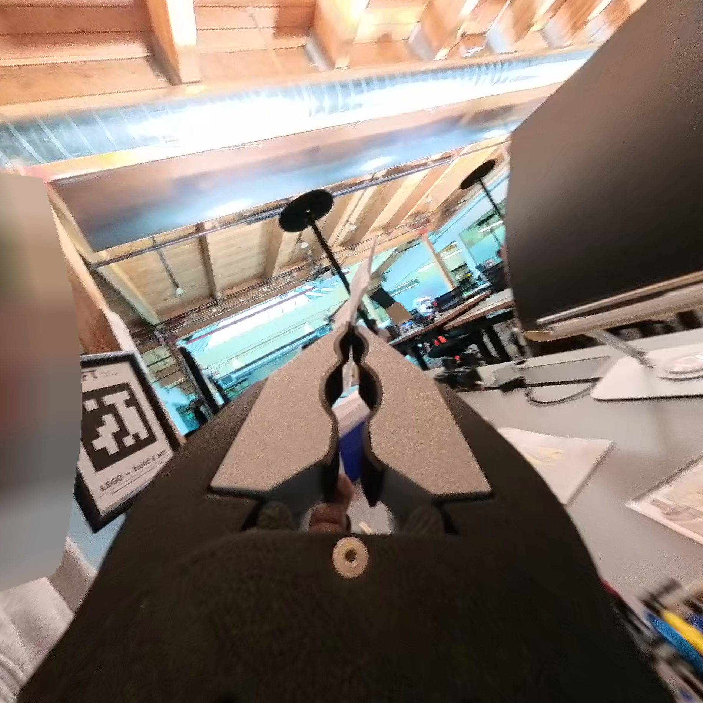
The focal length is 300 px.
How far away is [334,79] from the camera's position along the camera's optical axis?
87.39 inches

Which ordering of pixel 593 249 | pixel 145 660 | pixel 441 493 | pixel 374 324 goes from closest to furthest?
pixel 145 660, pixel 441 493, pixel 593 249, pixel 374 324

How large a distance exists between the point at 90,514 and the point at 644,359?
0.978m

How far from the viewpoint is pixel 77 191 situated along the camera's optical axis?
2030 mm

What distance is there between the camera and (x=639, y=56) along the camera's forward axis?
41.6 cm

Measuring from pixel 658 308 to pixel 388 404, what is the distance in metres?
0.474

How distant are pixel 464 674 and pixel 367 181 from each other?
516.6cm

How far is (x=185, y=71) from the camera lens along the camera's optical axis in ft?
6.475

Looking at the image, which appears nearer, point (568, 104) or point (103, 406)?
point (568, 104)

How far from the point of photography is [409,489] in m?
0.067

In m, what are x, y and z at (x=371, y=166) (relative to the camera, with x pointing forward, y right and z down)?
(3.275, 0.228, -2.019)

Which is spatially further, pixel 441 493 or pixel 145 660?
pixel 441 493

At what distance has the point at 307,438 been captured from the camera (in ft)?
0.249

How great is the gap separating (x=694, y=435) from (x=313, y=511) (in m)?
0.434

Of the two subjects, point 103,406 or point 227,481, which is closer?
point 227,481

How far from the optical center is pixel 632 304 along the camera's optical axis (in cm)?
39.5

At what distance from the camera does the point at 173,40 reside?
1808 millimetres

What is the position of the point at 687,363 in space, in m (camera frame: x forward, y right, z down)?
(0.436, 0.496, 0.018)

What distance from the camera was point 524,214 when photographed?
0.548m

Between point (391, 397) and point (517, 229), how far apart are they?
1.994ft

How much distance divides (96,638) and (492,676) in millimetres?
56

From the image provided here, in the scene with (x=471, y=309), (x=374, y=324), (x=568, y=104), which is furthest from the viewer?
(x=471, y=309)

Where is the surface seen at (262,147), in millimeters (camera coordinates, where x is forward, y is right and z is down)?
(2569, -760, -1745)
